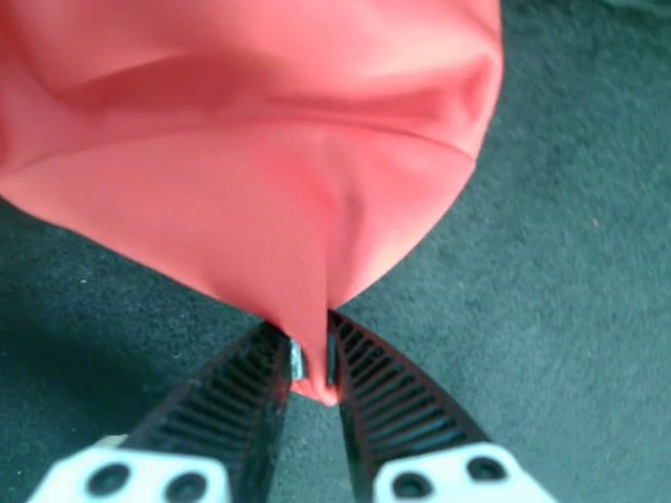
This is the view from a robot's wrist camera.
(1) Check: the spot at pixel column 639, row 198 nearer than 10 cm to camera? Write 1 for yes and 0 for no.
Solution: 0
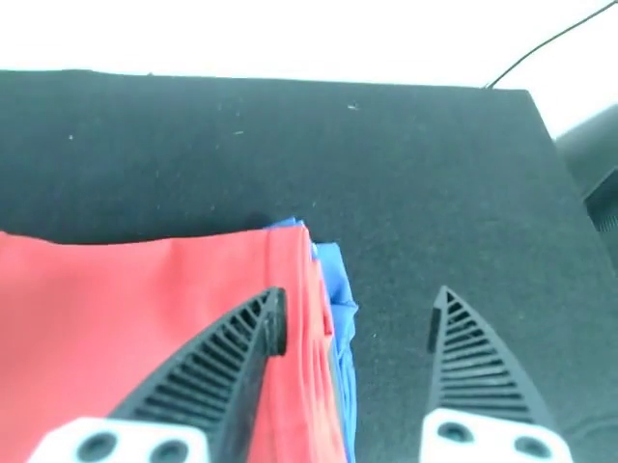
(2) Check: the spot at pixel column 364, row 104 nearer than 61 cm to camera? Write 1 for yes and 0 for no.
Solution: 1
